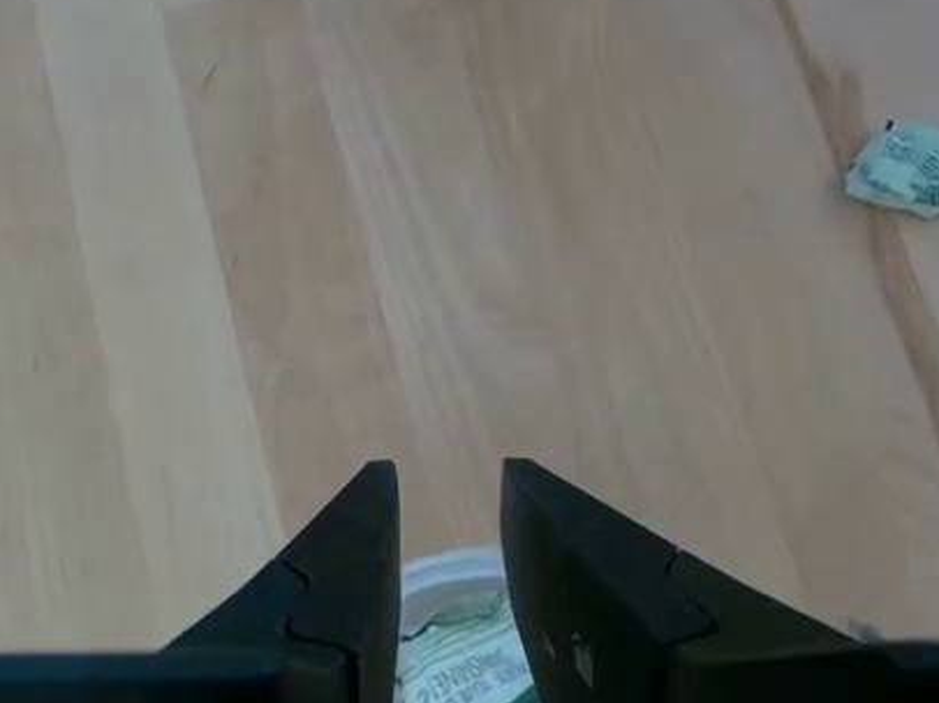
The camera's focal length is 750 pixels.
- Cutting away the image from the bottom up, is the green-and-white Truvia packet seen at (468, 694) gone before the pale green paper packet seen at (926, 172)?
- yes
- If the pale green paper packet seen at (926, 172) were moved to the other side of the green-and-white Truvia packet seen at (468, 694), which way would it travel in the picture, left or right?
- left
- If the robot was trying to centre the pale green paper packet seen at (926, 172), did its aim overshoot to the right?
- no
